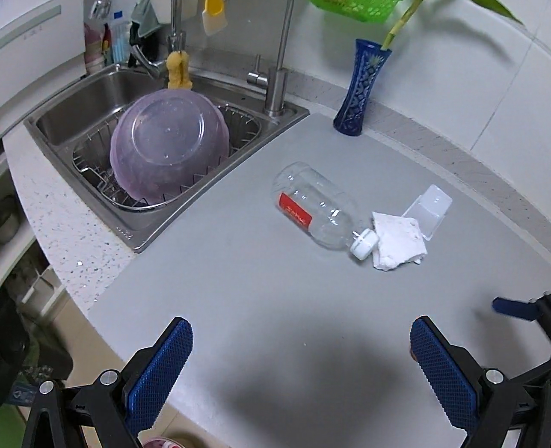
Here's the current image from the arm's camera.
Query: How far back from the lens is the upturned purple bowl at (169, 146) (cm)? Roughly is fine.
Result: Approximately 34 centimetres.
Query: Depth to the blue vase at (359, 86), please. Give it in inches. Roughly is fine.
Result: Somewhere near 15 inches.
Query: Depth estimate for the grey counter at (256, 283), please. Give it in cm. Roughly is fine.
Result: The depth is 26 centimetres.
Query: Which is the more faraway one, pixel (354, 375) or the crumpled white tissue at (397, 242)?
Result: The crumpled white tissue at (397, 242) is the farther one.
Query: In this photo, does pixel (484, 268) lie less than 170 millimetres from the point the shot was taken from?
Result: Nope.
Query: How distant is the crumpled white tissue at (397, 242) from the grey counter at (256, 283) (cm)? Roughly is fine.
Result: Approximately 16 centimetres.
